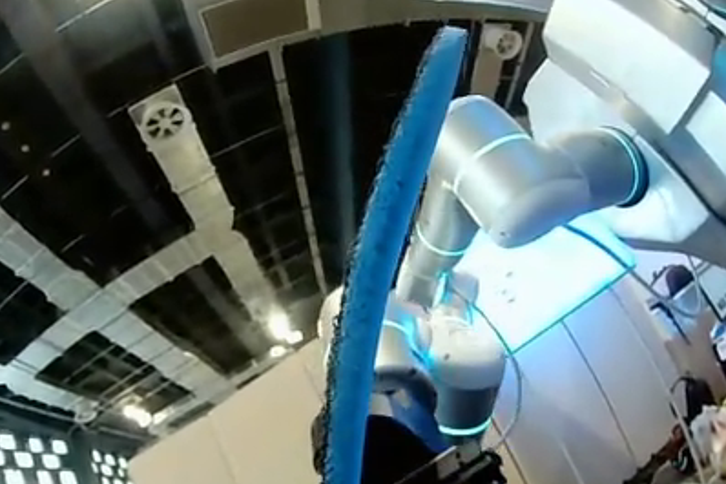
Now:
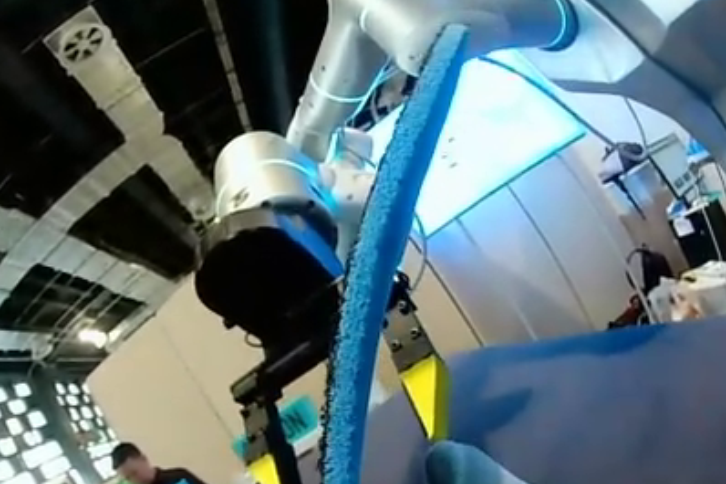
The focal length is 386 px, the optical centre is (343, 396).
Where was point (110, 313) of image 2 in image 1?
[158, 395]
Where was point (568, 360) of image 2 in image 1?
out of view
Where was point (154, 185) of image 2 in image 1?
[217, 278]
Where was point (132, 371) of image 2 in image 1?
[176, 462]
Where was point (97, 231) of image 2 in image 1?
[156, 312]
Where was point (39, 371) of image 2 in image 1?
[79, 434]
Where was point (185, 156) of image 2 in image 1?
[249, 254]
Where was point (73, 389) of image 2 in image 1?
[110, 460]
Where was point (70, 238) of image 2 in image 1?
[129, 313]
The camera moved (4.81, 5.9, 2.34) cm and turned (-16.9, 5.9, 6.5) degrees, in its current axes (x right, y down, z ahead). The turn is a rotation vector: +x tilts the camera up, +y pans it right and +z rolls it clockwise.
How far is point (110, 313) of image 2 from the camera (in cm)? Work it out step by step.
Same point in image 1: (158, 395)
Lens distortion: too large to triangulate
Depth by eye ≈ 638.1 cm
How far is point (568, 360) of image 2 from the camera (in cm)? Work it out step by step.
Same point in image 1: out of view, so can't triangulate
Depth by eye ≈ 42.9 cm
